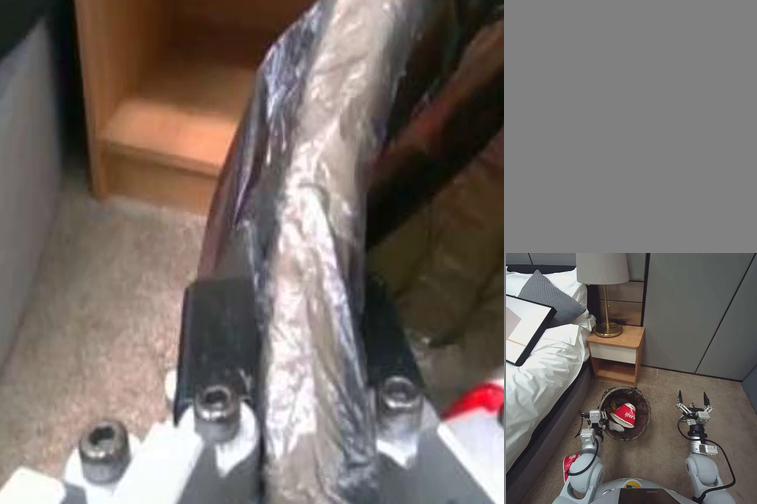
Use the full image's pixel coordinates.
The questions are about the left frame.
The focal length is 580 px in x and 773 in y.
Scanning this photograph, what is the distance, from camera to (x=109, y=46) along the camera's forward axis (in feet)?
2.212

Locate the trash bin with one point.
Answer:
(320, 121)

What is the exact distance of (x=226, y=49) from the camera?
840 millimetres

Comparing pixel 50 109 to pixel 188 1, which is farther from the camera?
pixel 188 1

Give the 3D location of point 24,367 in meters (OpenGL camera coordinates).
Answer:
(-0.225, -0.086, -0.563)

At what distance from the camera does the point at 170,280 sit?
64.7 centimetres

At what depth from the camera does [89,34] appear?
0.634m

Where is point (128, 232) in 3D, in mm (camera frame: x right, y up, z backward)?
(-148, 18, -691)

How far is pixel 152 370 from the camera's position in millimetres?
576

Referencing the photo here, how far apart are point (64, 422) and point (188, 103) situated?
0.355 meters

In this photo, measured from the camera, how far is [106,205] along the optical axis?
71.7 centimetres

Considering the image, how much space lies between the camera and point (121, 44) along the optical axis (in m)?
0.706

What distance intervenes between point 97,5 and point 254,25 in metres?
0.303

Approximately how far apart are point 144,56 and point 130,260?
23.4 cm

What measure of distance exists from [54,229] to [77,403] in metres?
0.202

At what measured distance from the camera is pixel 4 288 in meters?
0.552
